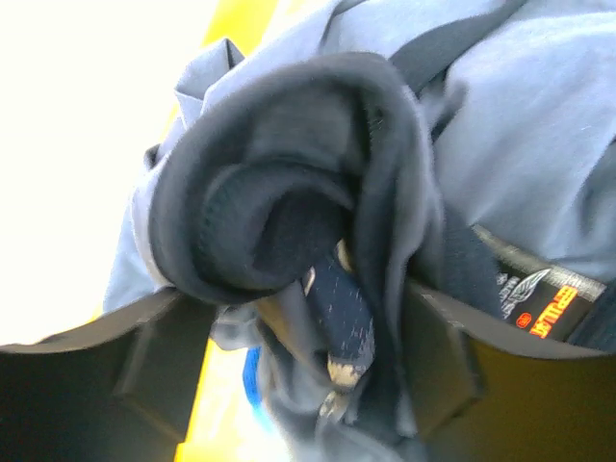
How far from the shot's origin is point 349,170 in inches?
4.53

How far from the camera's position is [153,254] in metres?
0.10

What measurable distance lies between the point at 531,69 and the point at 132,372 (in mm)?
145

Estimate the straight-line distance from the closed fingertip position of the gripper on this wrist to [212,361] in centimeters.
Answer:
9.7

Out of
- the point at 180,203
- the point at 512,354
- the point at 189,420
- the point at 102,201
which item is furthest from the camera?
the point at 102,201

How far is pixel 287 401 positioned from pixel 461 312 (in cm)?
8.0

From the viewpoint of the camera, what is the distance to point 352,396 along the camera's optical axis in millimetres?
130

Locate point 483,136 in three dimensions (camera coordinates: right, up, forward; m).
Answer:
(0.059, 0.032, 0.127)

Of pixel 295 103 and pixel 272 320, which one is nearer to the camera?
pixel 295 103

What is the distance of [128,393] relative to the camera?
0.08 metres

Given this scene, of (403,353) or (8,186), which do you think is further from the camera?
(8,186)

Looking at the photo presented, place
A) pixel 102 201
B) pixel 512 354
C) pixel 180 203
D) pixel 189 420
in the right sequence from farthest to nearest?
pixel 102 201 → pixel 189 420 → pixel 180 203 → pixel 512 354

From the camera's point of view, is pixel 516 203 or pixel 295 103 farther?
pixel 516 203

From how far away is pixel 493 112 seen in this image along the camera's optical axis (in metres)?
0.13

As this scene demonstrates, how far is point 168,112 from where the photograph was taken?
0.23m

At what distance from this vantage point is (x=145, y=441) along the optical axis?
0.09 m

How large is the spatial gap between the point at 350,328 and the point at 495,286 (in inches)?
1.87

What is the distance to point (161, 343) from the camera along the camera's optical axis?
9.6cm

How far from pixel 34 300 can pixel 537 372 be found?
0.26m

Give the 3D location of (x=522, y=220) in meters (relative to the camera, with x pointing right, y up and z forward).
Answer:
(0.072, 0.003, 0.127)

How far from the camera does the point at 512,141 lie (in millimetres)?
125

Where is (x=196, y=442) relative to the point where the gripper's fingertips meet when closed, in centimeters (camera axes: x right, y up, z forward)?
(-6.0, -10.0, 6.0)

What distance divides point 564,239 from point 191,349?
0.13 meters

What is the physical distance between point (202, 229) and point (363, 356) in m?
0.07

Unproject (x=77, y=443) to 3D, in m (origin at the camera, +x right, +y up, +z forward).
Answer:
(-0.042, -0.038, 0.067)

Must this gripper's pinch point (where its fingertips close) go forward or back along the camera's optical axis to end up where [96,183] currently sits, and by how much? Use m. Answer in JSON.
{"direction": "forward", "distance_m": 0.075}

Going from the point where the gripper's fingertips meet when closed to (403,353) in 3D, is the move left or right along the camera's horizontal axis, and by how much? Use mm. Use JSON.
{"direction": "right", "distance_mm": 34}
